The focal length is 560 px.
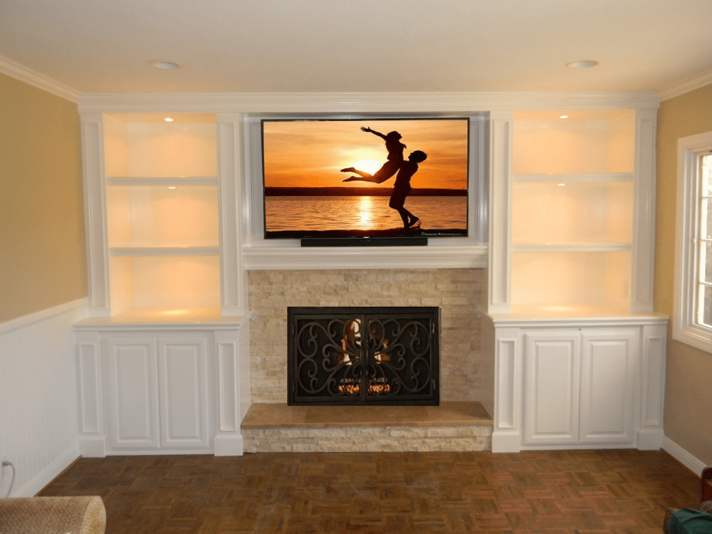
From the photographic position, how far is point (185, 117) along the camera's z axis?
13.3 ft

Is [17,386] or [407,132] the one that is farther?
[407,132]

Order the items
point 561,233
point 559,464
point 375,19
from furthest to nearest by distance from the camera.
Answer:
point 561,233 → point 559,464 → point 375,19

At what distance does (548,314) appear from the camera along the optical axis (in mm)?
3936

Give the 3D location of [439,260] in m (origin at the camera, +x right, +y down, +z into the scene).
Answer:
(0.61, -0.05, 4.07)

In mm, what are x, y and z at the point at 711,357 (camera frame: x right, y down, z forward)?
(2165, 552, 3406)

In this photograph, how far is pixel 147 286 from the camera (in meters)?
4.40

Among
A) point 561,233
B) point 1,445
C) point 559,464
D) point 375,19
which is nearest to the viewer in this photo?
point 375,19

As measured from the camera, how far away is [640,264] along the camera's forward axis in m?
4.02

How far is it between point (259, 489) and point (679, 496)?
2.48 m

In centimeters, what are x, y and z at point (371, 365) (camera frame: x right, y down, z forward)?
(12, 75, 429)

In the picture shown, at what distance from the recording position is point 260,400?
434 centimetres

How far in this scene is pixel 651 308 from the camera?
13.2 feet

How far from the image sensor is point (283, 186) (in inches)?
162

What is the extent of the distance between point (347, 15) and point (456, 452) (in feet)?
9.56

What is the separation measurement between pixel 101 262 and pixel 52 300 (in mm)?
515

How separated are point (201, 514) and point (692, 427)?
308cm

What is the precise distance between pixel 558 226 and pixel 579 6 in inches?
92.1

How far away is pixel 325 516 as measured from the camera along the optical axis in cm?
308

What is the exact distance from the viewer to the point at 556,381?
152 inches

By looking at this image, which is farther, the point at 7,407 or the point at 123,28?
the point at 7,407

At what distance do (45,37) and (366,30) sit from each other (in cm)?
151

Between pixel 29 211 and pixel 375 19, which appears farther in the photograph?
pixel 29 211
